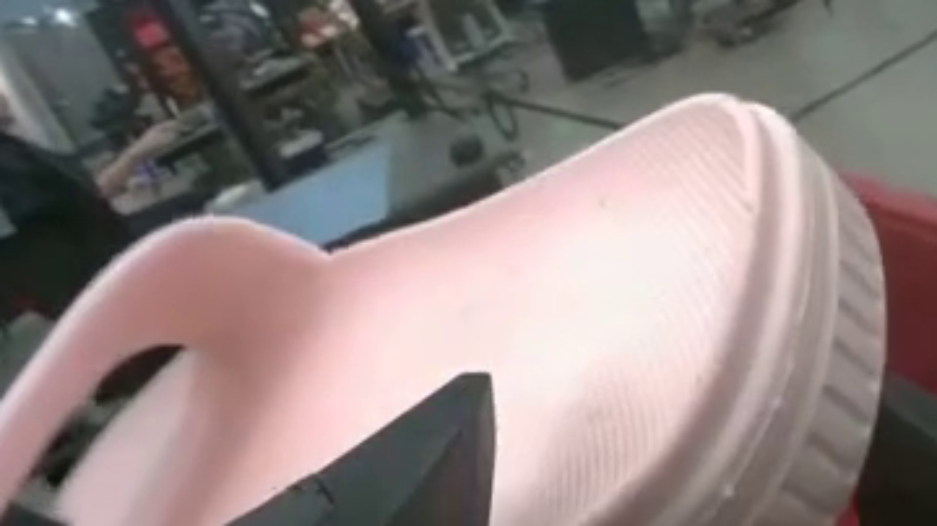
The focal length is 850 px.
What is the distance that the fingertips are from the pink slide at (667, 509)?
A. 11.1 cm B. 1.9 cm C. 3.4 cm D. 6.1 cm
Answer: B
